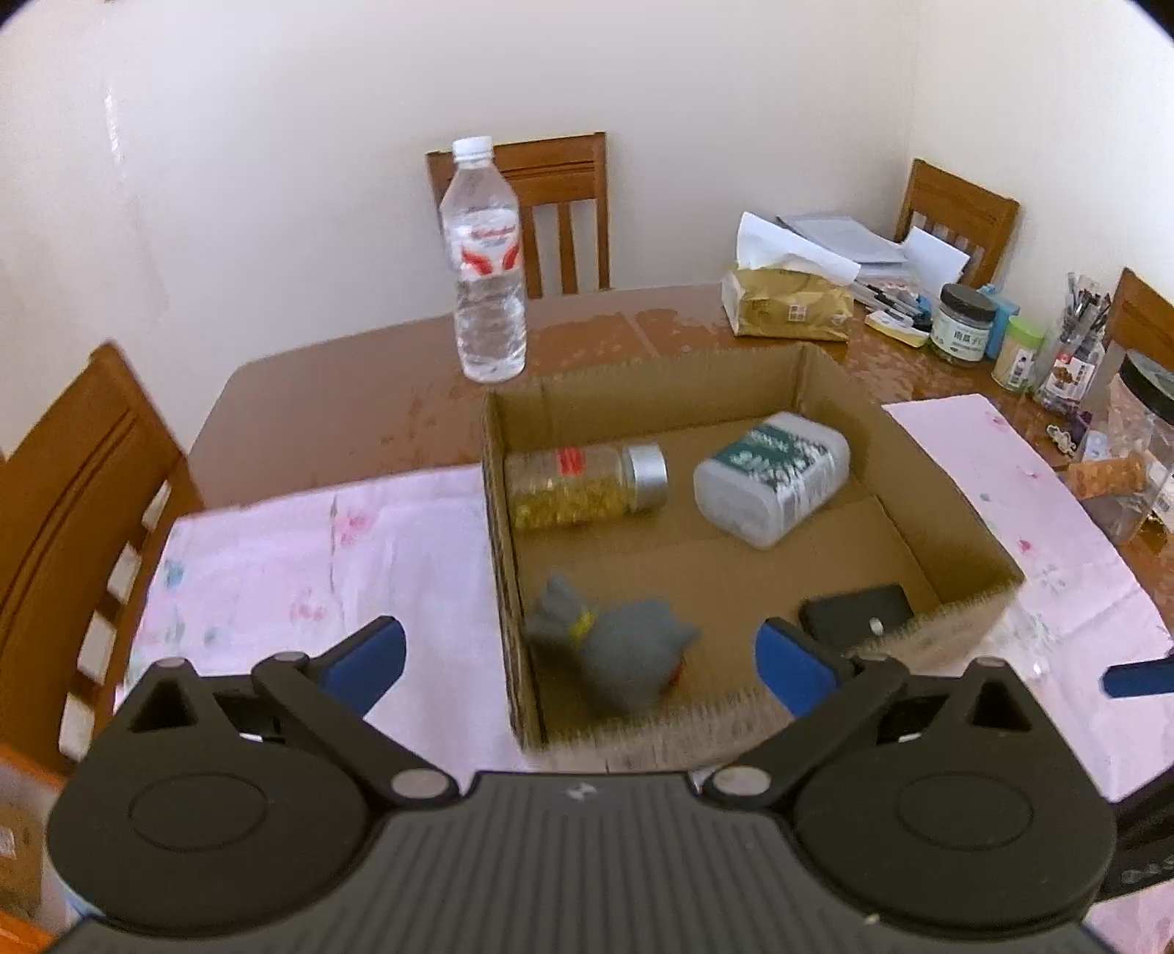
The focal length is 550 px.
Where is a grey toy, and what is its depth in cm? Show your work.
Position in the image: (629, 647)
Edges: (548, 580), (673, 683)
Apparent size = √((673 - 548)² + (683 - 580)²) = 162 px
Real size ≈ 7.3 cm
Distance from the camera = focal length · real size / apparent size = 550 · 7.3 / 162 = 24.8 cm
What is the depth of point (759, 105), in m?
1.049
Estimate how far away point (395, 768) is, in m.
0.063
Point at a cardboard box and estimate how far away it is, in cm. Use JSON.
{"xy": [902, 525], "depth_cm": 30.9}
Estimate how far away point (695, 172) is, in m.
1.155
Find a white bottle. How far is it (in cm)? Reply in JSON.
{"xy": [478, 207], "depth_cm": 39.3}
